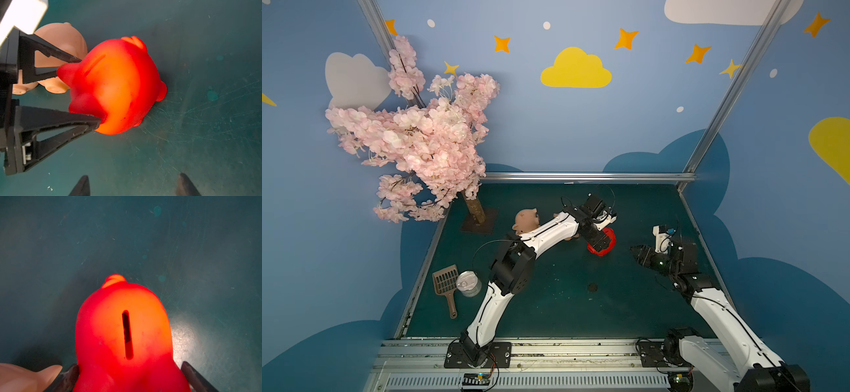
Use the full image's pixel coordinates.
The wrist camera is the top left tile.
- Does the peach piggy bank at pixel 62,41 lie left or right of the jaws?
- Left.
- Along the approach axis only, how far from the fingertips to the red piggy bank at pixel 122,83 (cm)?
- 11.5 cm.
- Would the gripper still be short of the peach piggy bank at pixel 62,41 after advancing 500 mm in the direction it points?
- Nope.
